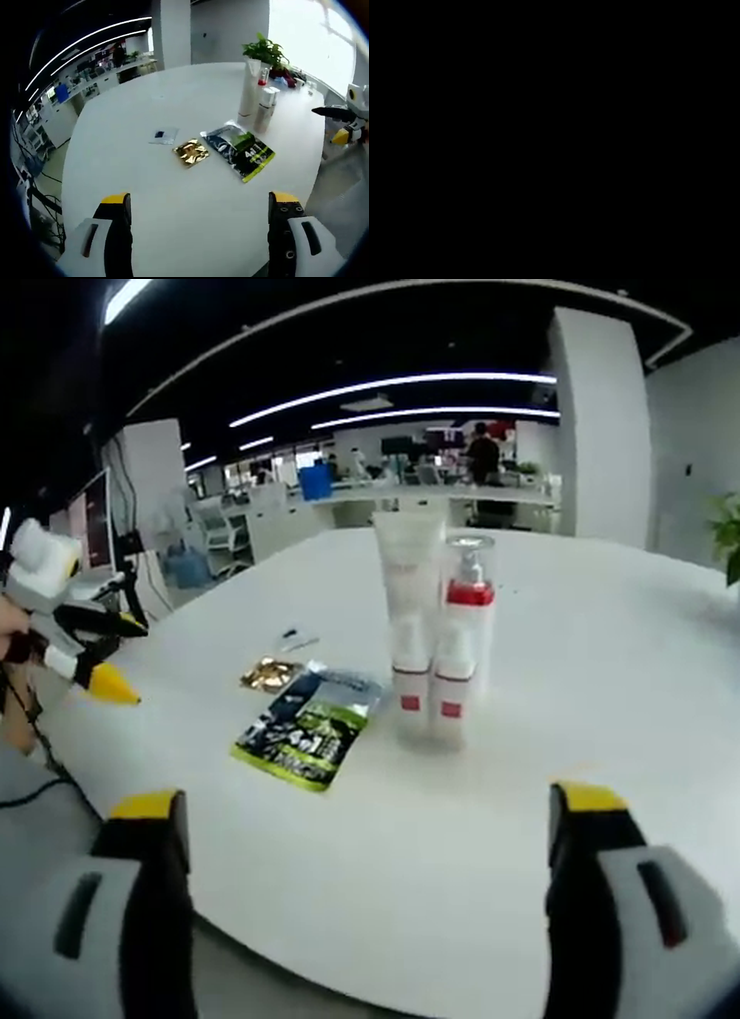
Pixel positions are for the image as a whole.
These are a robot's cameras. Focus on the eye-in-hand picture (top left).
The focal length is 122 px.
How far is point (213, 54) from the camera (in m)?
2.41
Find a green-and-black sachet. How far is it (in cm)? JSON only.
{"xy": [243, 151], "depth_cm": 26.0}
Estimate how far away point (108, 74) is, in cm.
148.5
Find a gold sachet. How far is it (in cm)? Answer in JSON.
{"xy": [192, 152], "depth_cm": 26.8}
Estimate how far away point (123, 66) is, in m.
1.94
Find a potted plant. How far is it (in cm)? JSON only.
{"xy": [265, 52], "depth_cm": 62.2}
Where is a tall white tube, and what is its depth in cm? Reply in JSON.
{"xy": [249, 87], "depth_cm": 24.9}
